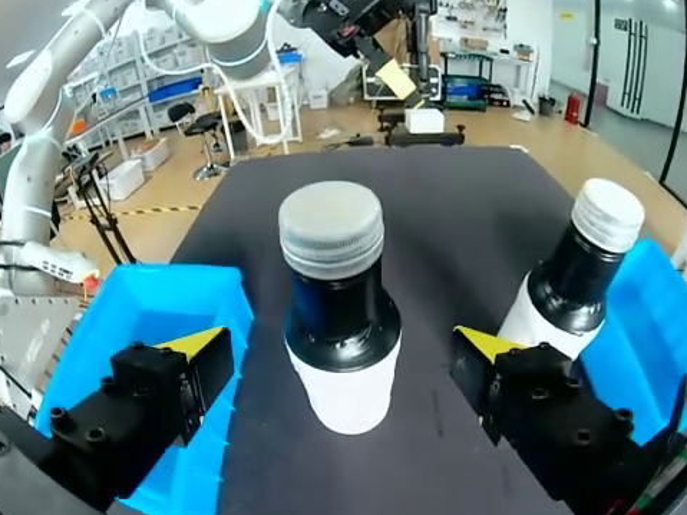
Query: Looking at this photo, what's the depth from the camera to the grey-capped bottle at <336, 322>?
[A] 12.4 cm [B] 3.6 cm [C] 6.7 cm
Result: A
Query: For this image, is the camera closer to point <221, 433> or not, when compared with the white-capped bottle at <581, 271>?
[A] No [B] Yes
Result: A
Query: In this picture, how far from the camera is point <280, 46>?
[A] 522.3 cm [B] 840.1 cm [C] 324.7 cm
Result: C
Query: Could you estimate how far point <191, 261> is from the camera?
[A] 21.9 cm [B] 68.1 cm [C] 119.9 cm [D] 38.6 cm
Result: D
